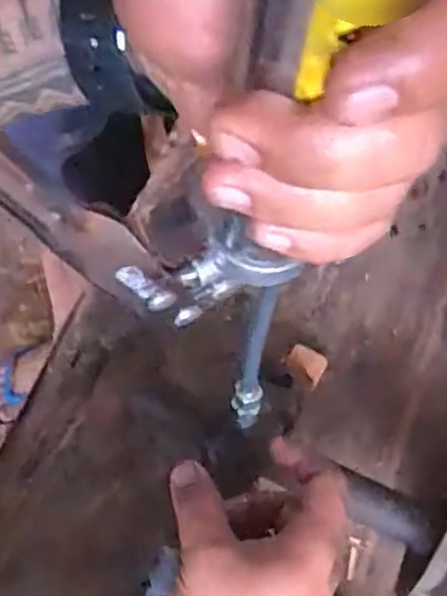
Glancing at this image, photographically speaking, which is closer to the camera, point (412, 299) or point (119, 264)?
point (119, 264)

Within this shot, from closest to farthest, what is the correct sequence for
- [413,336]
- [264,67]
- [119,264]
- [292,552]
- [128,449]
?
[264,67]
[119,264]
[292,552]
[128,449]
[413,336]

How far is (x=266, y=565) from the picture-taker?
0.34m

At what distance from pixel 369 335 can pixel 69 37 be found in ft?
1.31

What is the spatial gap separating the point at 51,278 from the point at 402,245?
1.04 metres

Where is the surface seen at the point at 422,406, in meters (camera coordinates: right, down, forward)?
(0.162, 0.089, 0.559)

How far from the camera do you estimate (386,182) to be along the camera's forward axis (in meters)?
0.19

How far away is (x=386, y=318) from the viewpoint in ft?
1.94

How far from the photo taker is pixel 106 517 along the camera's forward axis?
1.674 feet

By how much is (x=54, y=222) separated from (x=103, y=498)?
0.37m

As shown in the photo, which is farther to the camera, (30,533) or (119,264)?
(30,533)

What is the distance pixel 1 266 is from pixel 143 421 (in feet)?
3.53

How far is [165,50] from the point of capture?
0.21 metres

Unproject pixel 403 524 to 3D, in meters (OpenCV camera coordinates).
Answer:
(0.120, 0.151, 0.443)

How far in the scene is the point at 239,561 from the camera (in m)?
0.34

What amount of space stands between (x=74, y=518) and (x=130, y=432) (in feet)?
0.26

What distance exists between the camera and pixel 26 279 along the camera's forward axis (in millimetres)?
1505

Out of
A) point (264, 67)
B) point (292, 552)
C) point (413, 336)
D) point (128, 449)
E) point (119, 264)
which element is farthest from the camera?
point (413, 336)

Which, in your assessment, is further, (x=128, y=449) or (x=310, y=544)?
(x=128, y=449)

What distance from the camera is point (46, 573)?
50.3 cm

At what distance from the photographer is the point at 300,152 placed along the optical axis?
181mm

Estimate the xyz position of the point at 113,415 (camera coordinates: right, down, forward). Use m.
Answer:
(-0.085, 0.093, 0.542)

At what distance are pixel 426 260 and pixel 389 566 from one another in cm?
26.3
